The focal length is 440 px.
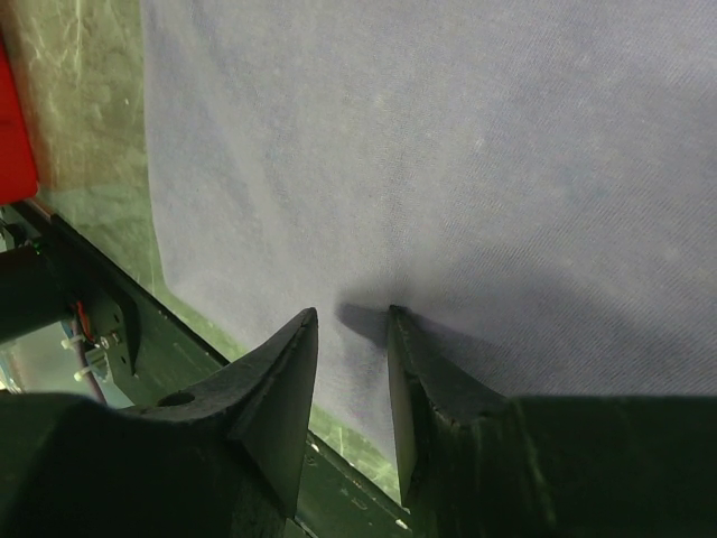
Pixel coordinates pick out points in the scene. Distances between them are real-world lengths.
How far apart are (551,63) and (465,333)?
78 millimetres

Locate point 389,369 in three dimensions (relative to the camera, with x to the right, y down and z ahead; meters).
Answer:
(0.008, 0.036, 0.154)

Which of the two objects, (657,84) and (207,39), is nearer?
(657,84)

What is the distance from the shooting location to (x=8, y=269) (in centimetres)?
30.4

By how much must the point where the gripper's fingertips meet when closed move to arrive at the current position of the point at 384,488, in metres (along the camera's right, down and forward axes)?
(0.013, 0.079, 0.043)

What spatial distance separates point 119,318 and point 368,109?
0.247 meters

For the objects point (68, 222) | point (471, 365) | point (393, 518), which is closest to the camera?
point (471, 365)

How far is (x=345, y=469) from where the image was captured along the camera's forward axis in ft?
0.675

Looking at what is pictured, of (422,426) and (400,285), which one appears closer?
(422,426)

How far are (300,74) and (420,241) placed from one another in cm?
6.6

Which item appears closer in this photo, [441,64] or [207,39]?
[441,64]

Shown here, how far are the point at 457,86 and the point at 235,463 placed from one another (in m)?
0.097

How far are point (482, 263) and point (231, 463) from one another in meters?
0.085

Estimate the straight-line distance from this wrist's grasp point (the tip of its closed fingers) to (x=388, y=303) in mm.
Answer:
14

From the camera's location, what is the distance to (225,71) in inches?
6.33

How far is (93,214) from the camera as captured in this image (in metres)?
0.286

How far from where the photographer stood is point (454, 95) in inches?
4.43

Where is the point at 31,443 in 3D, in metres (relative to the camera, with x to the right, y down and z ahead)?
(-0.025, 0.013, 0.032)

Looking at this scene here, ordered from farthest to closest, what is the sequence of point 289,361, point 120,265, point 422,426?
point 120,265 > point 289,361 > point 422,426

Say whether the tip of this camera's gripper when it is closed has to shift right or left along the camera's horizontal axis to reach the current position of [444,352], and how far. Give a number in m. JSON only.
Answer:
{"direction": "right", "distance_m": 0.030}

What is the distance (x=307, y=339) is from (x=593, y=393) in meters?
0.081

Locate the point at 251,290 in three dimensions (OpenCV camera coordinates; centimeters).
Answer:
(-5.3, 1.1, 20.2)

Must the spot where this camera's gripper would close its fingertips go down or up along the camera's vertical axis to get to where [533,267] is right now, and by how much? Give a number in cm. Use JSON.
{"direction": "up", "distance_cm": 1.8}

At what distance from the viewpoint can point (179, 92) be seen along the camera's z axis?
18.2cm

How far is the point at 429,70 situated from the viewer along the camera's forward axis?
11.4 cm

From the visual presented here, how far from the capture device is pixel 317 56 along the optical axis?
0.134 metres

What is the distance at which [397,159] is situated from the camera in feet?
0.425
